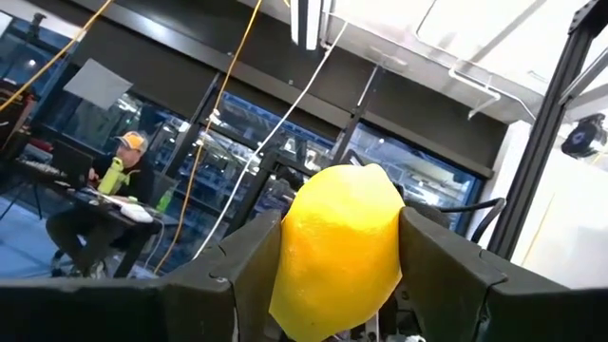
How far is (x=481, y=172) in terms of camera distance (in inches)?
141.45

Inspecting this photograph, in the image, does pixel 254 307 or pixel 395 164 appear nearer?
pixel 254 307

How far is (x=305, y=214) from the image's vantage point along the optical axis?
105mm

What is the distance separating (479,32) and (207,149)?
3.012 m

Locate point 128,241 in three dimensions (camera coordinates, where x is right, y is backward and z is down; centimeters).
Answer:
(-155.4, -266.4, 59.0)

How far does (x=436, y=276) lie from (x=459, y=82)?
383.2 cm

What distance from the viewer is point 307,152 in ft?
11.839

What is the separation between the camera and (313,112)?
11.769 feet

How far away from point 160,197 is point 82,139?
1513mm

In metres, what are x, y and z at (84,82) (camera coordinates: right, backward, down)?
(-2.458, -3.358, -1.015)

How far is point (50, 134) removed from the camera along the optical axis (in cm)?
344.9

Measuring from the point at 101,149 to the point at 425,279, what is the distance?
4.149m

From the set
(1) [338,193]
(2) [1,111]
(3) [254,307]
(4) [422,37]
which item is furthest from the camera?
(4) [422,37]

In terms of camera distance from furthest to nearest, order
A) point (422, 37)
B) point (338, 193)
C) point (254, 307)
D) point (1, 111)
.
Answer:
1. point (422, 37)
2. point (1, 111)
3. point (338, 193)
4. point (254, 307)

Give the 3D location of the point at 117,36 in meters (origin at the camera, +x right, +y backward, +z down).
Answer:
(-2.241, -3.600, -1.627)

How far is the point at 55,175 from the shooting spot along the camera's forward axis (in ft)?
6.862

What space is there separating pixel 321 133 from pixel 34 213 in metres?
3.363

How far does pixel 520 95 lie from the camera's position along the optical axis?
3.186 metres

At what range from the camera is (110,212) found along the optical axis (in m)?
2.097

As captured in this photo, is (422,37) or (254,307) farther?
(422,37)

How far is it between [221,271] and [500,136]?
4.306m

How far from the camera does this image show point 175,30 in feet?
11.841

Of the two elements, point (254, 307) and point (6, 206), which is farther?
point (6, 206)
